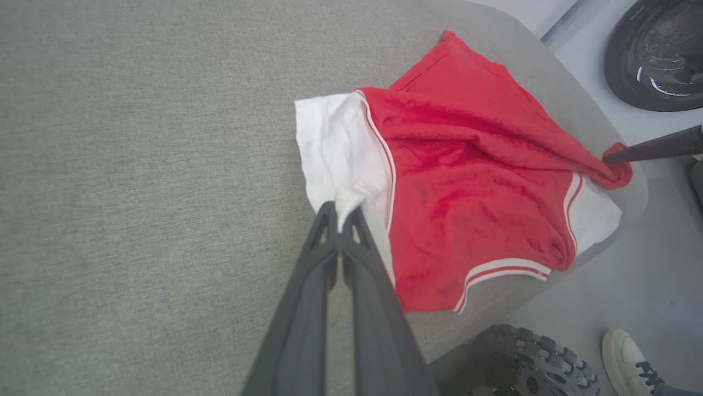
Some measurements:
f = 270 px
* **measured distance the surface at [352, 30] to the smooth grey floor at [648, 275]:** 128.4 centimeters
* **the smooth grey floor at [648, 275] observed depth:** 88.9 centimeters
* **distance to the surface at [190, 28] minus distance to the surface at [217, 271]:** 7.5 centimeters
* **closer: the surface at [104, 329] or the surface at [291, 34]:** the surface at [104, 329]
